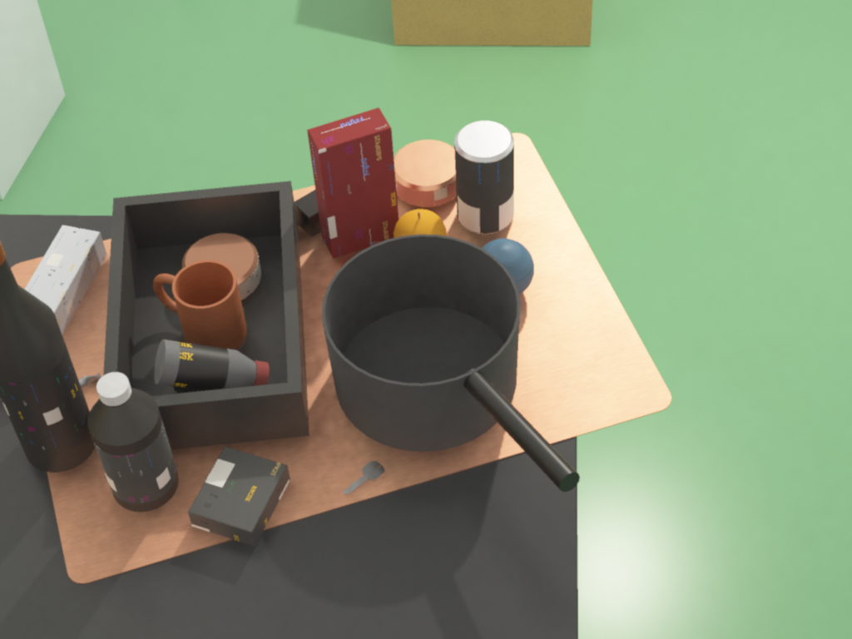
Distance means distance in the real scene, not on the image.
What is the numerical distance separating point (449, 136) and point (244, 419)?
1559 millimetres

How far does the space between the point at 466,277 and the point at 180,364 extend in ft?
1.042

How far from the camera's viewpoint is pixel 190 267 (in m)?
1.609

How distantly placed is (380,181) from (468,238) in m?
0.135

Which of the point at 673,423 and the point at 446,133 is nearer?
the point at 673,423

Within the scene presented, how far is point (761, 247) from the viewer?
9.109ft

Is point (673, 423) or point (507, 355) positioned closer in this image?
point (507, 355)

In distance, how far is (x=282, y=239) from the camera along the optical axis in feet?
5.389

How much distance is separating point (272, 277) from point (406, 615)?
455 mm

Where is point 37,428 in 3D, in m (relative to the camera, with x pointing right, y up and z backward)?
(-0.383, -0.107, -1.489)

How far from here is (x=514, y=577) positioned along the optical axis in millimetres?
1449

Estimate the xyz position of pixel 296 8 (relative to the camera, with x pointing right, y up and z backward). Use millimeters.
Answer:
(-281, 675, -3280)

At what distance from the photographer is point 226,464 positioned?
1.512 metres

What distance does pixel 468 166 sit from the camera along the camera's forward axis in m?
1.656

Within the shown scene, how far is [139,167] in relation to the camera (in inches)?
117.43

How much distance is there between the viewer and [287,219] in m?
1.662

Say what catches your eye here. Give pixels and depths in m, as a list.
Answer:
- can [484, 176]: 1.661 m
- box [354, 181]: 1.646 m

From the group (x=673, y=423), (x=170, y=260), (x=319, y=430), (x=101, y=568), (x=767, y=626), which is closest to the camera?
(x=101, y=568)
